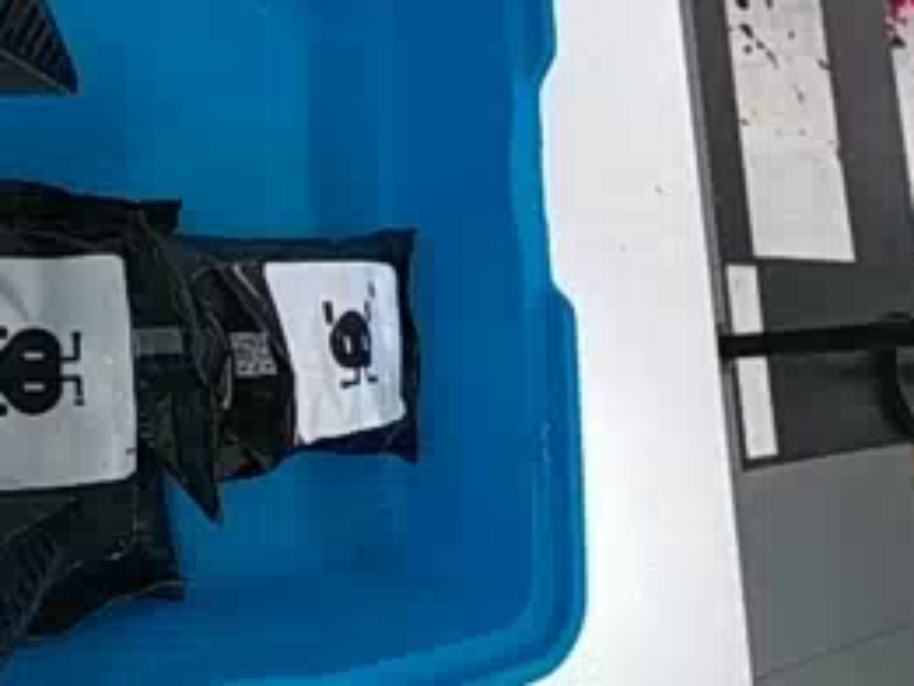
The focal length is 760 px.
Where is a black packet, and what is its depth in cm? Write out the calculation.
Location: (302, 299)
Endpoints: (294, 242), (301, 448)
Size in pixels = sqrt((301 - 294)**2 + (448 - 242)**2) = 206 px
Actual size ~ 6.5 cm
Depth = focal length * actual size / size in pixels = 760 * 6.5 / 206 = 24.0 cm
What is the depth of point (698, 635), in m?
0.373
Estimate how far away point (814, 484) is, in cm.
166.5
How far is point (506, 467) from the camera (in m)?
0.256
